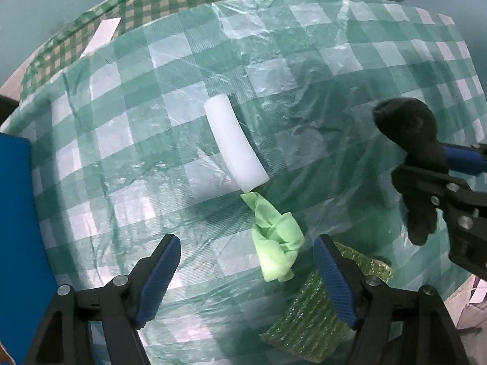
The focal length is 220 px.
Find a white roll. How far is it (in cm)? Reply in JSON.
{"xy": [242, 162], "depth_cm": 14.3}
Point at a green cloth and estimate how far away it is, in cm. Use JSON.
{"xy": [277, 234], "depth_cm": 13.3}
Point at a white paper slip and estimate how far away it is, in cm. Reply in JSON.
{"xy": [107, 28], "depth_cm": 47.9}
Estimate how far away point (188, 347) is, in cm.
14.8
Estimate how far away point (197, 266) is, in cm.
15.1
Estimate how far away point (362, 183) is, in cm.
15.3
